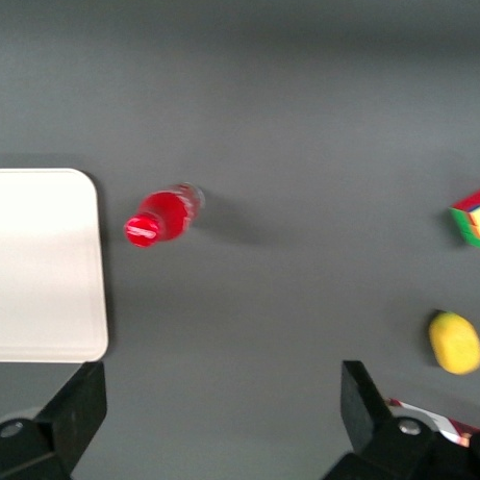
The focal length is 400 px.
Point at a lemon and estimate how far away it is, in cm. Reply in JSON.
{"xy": [455, 342], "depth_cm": 48.7}
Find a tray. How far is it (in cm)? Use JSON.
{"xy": [1, 264], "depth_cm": 52.8}
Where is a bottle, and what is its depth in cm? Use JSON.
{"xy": [161, 215], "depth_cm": 34.8}
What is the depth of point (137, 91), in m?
0.49
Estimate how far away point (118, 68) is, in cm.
48.0
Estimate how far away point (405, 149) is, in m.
0.49
